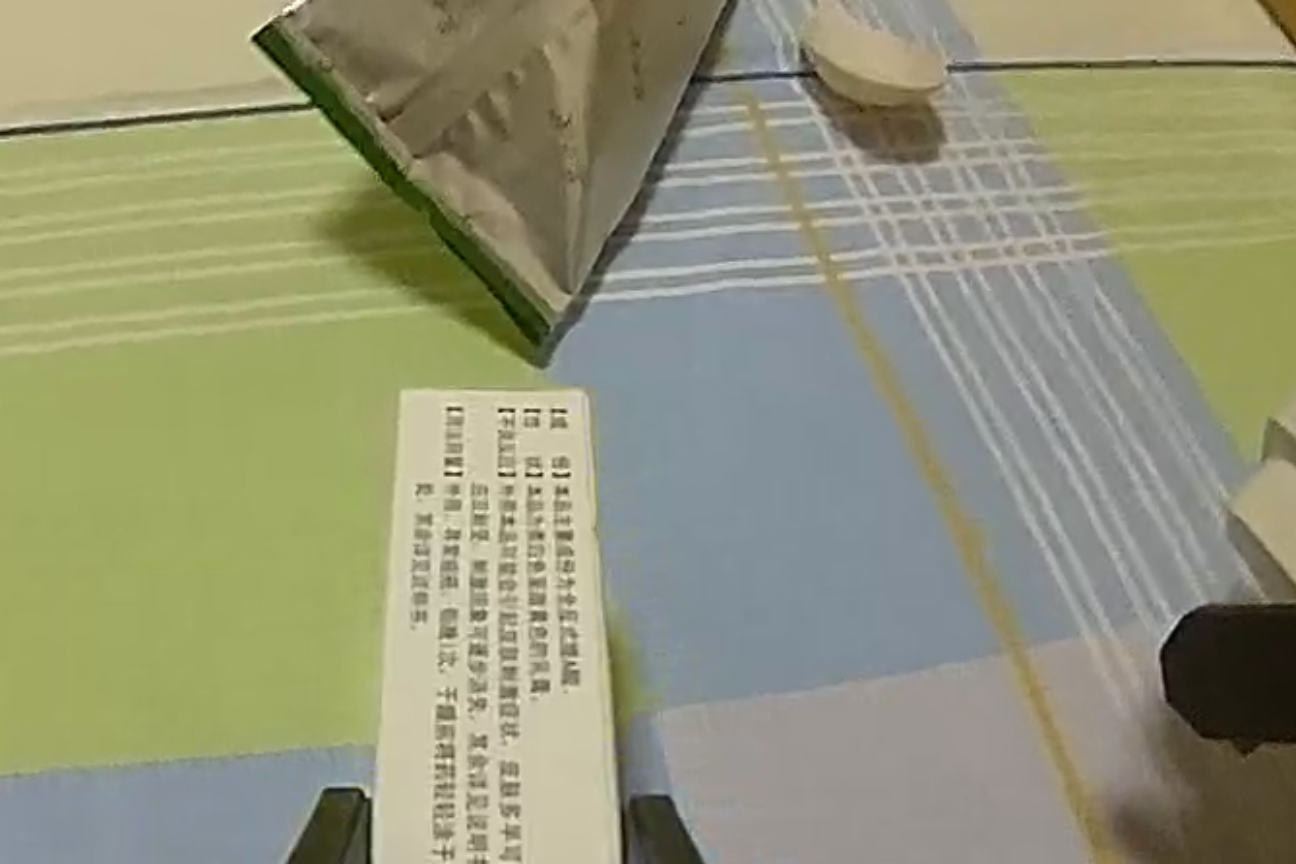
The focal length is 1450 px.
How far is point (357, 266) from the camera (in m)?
0.30
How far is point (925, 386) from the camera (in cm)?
29.3
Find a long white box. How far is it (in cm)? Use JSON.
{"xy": [494, 708], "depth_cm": 15.5}
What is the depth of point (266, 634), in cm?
24.6
